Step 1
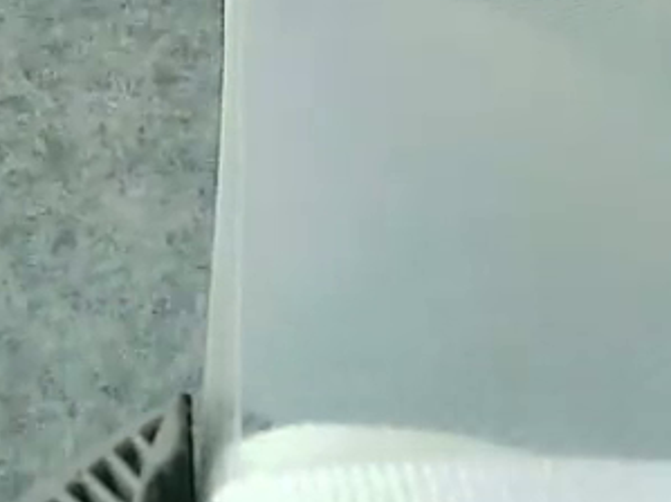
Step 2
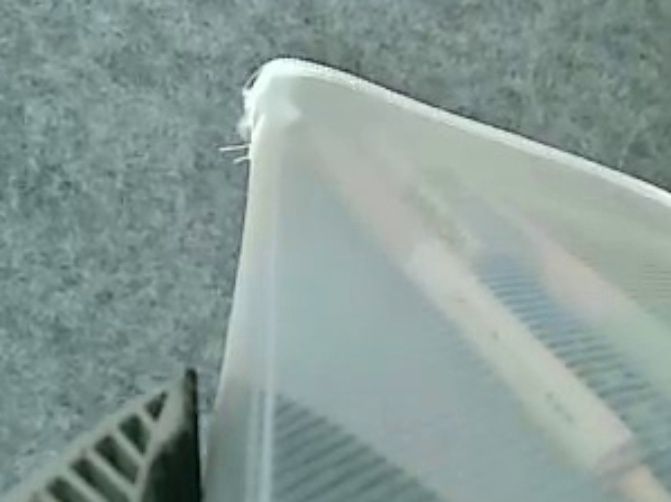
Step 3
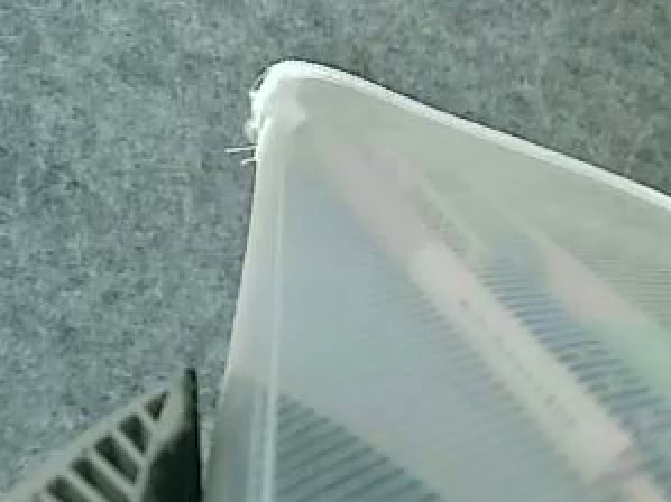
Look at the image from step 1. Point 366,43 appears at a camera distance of 245mm.
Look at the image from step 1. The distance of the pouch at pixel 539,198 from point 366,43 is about 56mm.
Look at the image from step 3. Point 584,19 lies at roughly 270mm from the camera.
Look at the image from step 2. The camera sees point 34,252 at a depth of 249mm.
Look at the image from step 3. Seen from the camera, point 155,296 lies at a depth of 251mm.
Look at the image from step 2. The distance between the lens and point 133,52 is 256mm.
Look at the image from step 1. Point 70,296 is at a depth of 228mm.
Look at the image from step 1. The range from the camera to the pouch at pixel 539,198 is 231mm.
